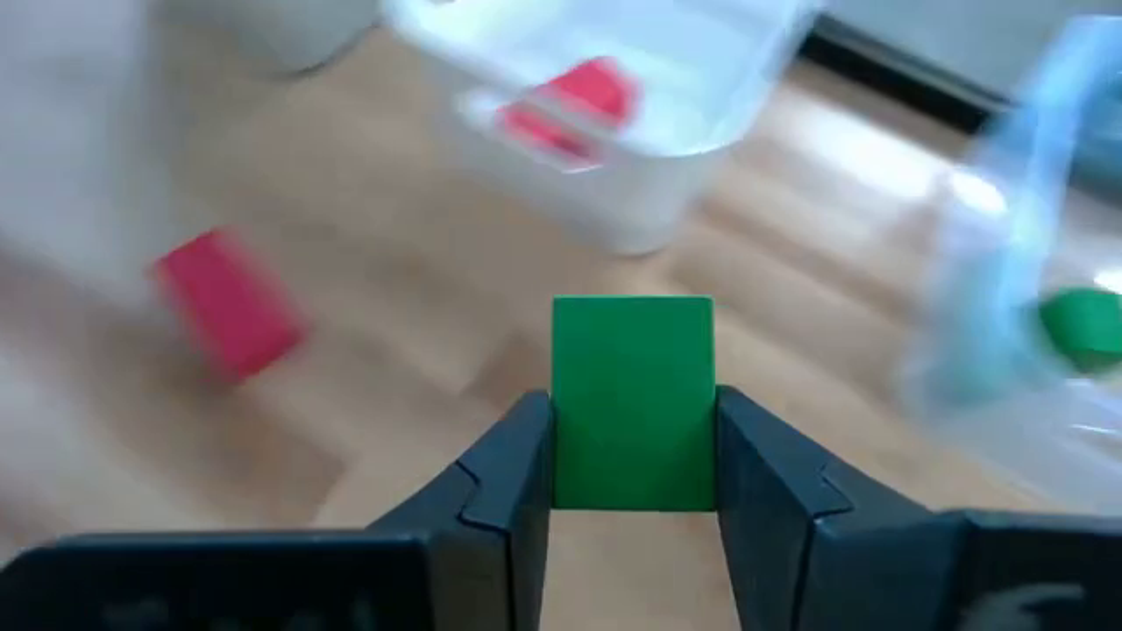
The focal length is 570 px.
Input: How wide is the green block at (633, 340) from the gripper's point of view?
A: 1 inch
B: 2 inches
Output: A: 1 inch
